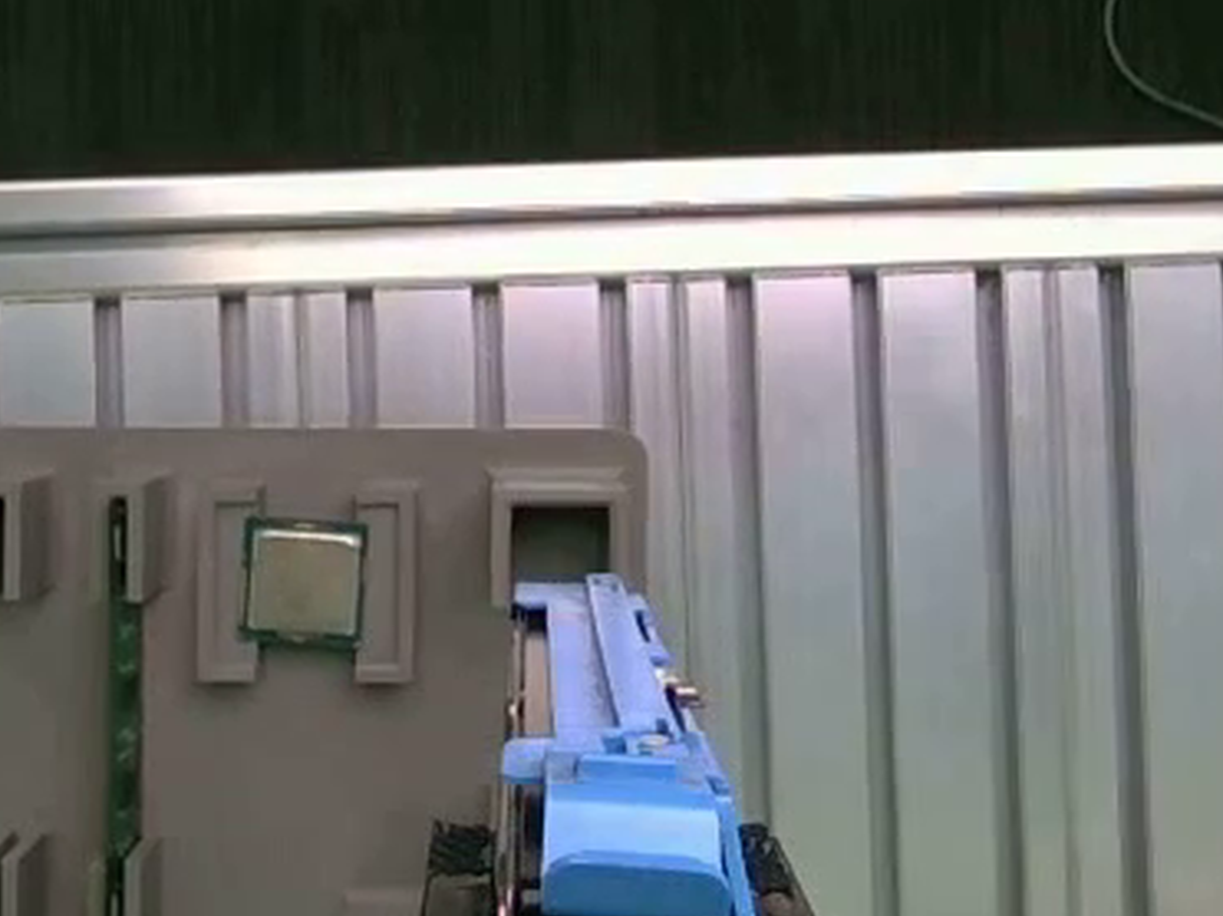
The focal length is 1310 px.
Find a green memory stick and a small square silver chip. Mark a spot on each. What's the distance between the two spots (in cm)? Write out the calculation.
Green memory stick: pixel (126, 670), depth ≈ 38.5 cm
Small square silver chip: pixel (304, 584), depth ≈ 38.5 cm
Offset across the image ≈ 5.9 cm
Depth offset = 38.5 − 38.5 = 0.0 cm
Total distance = √(offset across the image² + depth offset²) = √(5.9² + 0.0²) = 5.9 cm
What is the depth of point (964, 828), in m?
0.406
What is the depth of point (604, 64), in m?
1.237
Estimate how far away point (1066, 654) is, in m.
0.408
